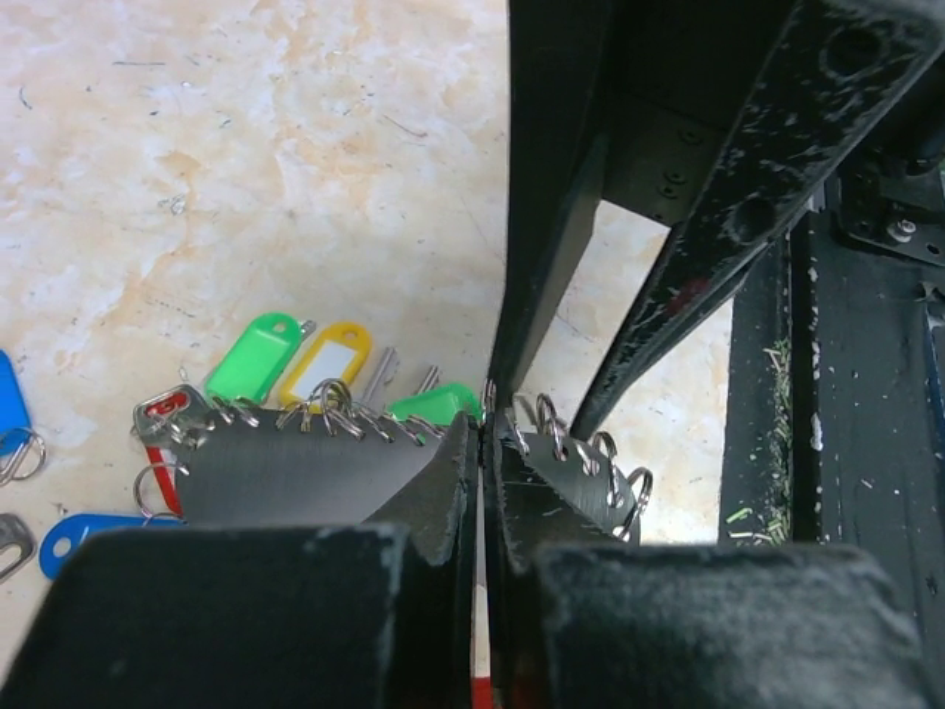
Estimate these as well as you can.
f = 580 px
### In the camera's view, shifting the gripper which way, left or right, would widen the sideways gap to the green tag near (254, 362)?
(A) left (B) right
B

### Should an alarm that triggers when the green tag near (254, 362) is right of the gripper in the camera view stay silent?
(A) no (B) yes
B

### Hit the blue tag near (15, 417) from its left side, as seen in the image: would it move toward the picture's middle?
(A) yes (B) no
A

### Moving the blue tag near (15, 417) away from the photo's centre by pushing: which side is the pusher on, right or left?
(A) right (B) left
A

